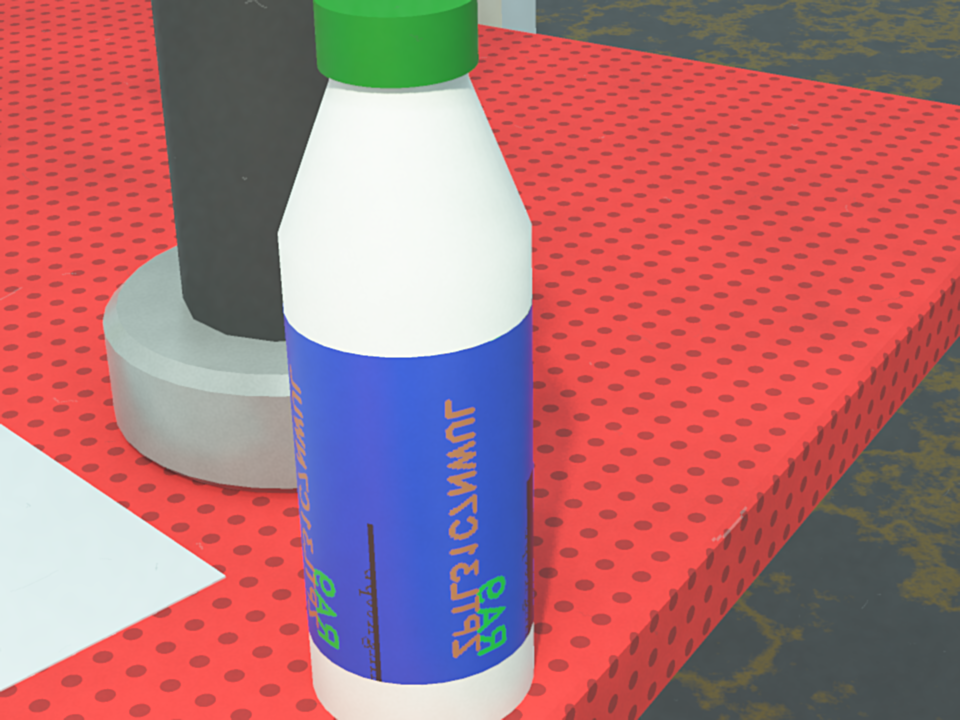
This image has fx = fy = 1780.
whether the spot at (490, 156) is farther from the viewer than the spot at (156, 148) no
From this vantage point, how far off is the spot at (936, 530), in cm? No need to be exact. Tell me briefly. The spot at (936, 530) has a depth from the camera of 195 cm.
Find the distance between the bottle near (410, 374) and the camera. Give it in cm. No need to be exact. Tell me briefly. The bottle near (410, 374) appears at a camera distance of 33 cm.
the depth at the spot at (306, 386), in cm? No need to be exact. Tell me briefly. From where the picture was taken, the spot at (306, 386) is about 34 cm away.
Report the depth value at the spot at (828, 25). Give it in cm. No need to be exact. Tell me briefly. Measured from the camera, the spot at (828, 25) is 357 cm away.
What depth does the camera see the spot at (759, 615) at, in cm? No need to be exact. Tell me briefly. The spot at (759, 615) appears at a camera distance of 182 cm.
Range to the spot at (810, 524), in cm? No need to be exact. Tell me briefly. The camera sees the spot at (810, 524) at a depth of 196 cm.
